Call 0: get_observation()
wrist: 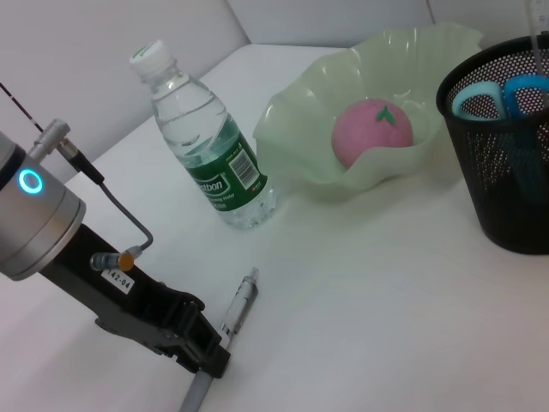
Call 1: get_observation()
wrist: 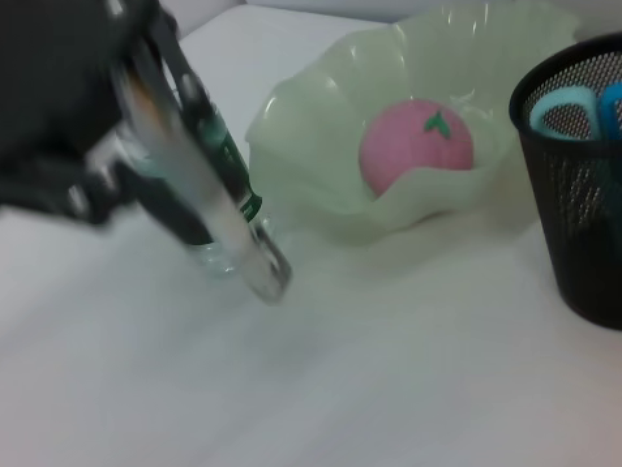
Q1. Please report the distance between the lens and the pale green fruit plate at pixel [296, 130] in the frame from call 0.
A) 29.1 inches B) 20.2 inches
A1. B) 20.2 inches

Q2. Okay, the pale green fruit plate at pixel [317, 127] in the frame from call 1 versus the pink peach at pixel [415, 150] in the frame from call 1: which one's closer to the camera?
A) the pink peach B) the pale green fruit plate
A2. A) the pink peach

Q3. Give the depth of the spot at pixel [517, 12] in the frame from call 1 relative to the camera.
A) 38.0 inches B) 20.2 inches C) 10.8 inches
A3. B) 20.2 inches

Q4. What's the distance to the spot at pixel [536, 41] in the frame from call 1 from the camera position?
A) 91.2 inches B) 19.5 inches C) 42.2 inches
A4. B) 19.5 inches

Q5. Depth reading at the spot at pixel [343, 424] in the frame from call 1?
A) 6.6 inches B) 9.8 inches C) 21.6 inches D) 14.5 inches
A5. D) 14.5 inches

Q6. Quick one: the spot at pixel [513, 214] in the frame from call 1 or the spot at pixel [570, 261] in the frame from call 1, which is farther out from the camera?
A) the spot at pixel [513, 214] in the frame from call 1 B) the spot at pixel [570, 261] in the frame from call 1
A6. A) the spot at pixel [513, 214] in the frame from call 1

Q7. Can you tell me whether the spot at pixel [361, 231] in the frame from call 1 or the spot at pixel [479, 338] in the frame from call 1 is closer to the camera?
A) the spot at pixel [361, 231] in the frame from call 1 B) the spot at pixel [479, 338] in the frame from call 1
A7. B) the spot at pixel [479, 338] in the frame from call 1

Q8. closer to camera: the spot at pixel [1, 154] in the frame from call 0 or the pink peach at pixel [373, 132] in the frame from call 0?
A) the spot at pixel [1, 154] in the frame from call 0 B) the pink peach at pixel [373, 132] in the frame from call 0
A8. A) the spot at pixel [1, 154] in the frame from call 0

